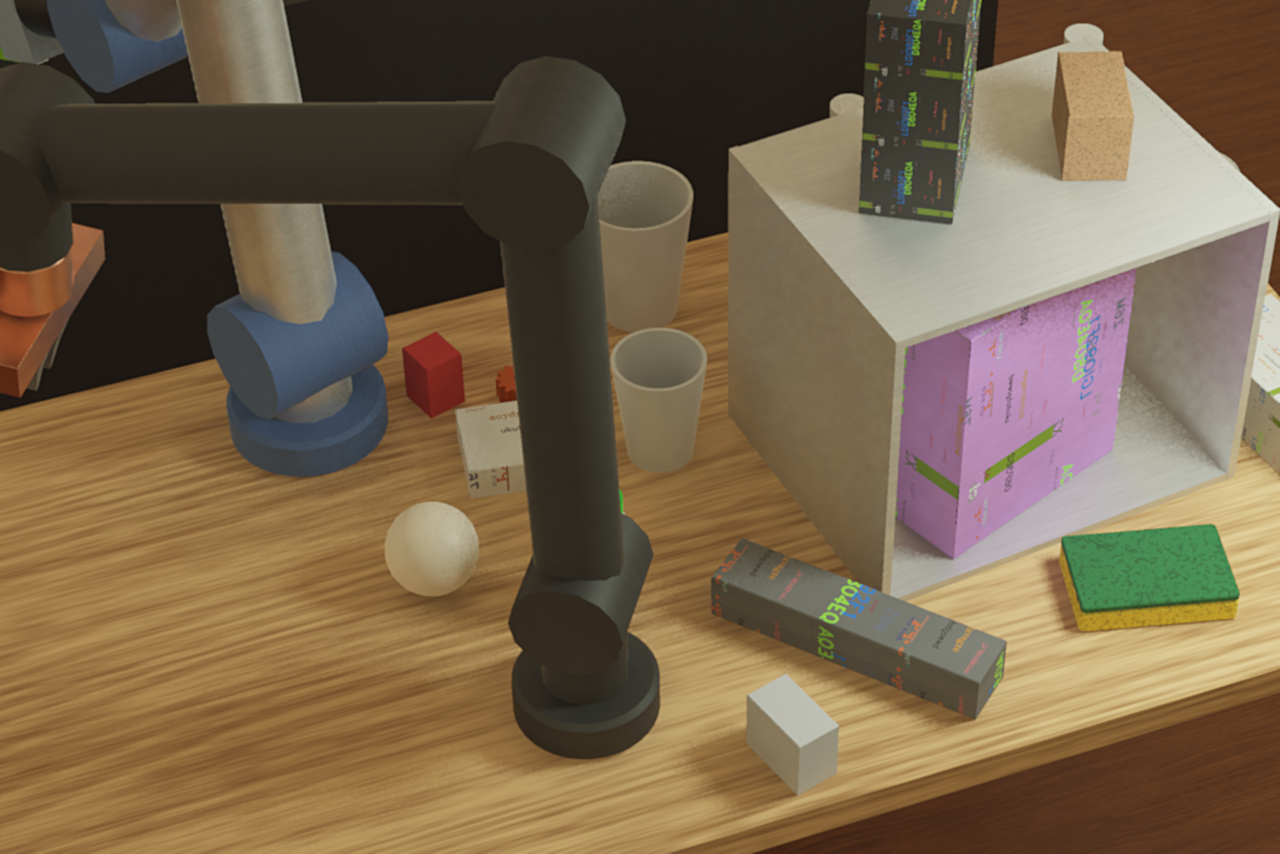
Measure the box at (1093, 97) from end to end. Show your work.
Physical size: about 9.1 cm
Edges: (1093, 52), (1093, 180)
Size in the image = 180 - 52 = 128 px
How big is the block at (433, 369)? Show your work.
Physical size: about 6.0 cm
Edges: (430, 335), (437, 414)
Size in the image = sqrt((437 - 430)^2 + (414 - 335)^2) = 79 px
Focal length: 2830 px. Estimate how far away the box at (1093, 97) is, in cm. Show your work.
Distance = focal length * physical size / size in the image = 2830 * 9.1 / 128 = 201.2 cm
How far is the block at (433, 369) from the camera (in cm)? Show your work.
Distance = focal length * physical size / size in the image = 2830 * 6.0 / 79 = 214.9 cm
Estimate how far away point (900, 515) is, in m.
2.051
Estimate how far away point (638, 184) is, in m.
2.213
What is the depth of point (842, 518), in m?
2.009
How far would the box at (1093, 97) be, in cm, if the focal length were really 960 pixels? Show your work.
Distance = focal length * physical size / size in the image = 960 * 9.1 / 128 = 68.2 cm
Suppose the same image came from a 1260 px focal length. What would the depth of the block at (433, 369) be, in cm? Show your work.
Distance = focal length * physical size / size in the image = 1260 * 6.0 / 79 = 95.7 cm
